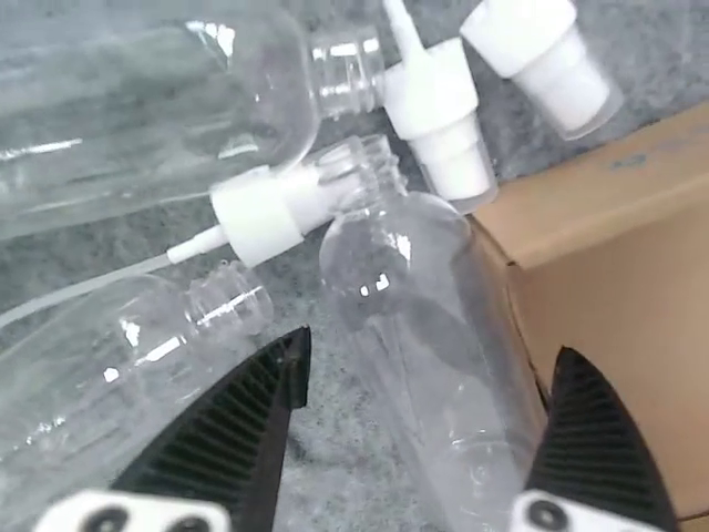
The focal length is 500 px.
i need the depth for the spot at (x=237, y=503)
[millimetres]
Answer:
83 millimetres.
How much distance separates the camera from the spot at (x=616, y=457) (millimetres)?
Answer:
104 millimetres.
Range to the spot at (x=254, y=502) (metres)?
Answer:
0.09 metres.
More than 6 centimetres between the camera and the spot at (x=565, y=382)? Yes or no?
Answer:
Yes.
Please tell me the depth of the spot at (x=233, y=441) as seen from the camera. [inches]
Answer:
4 inches.
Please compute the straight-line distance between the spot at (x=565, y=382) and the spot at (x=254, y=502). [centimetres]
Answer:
8 centimetres.
